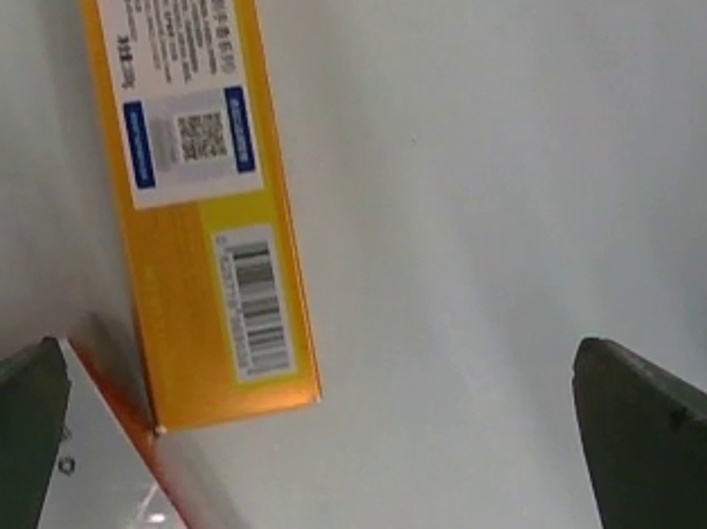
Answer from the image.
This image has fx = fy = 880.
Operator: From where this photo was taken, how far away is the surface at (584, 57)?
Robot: 301 millimeters
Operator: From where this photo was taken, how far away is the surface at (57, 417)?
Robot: 147 millimeters
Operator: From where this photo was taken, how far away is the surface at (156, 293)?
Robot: 243 millimeters
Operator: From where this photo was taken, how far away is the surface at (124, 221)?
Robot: 240 millimeters
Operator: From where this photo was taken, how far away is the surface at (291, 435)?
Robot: 292 millimeters
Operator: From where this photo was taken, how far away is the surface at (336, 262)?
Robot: 291 millimeters
